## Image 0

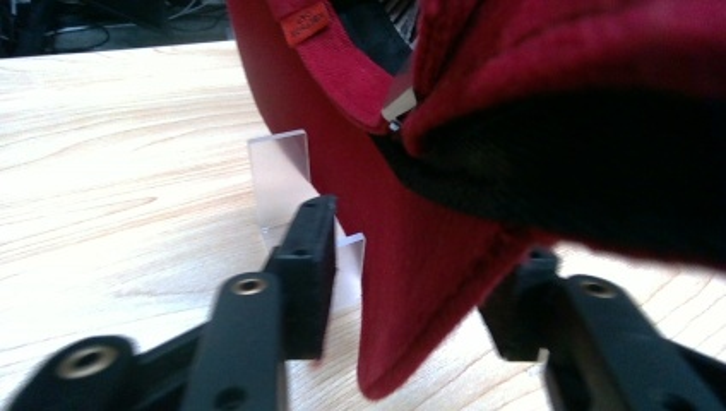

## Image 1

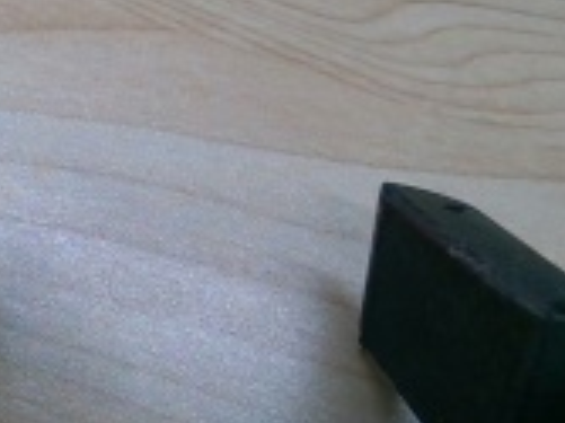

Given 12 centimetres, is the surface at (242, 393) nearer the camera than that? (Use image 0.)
yes
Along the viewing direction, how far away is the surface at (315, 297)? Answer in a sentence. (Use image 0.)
Along the camera's viewing axis, the surface at (315, 297) is 8.0 centimetres out.
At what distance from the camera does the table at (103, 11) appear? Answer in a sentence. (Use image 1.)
The camera's distance to the table at (103, 11) comes out to 13.5 centimetres.
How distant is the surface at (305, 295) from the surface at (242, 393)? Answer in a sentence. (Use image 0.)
The estimated distance from the surface at (305, 295) to the surface at (242, 393) is 2.9 centimetres.
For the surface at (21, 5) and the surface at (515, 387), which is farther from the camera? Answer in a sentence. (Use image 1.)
Between the surface at (515, 387) and the surface at (21, 5), the one that lies farther from the camera is the surface at (21, 5).
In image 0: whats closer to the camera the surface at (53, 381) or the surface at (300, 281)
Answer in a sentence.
Between the surface at (300, 281) and the surface at (53, 381), the nearer to the camera turns out to be the surface at (53, 381).
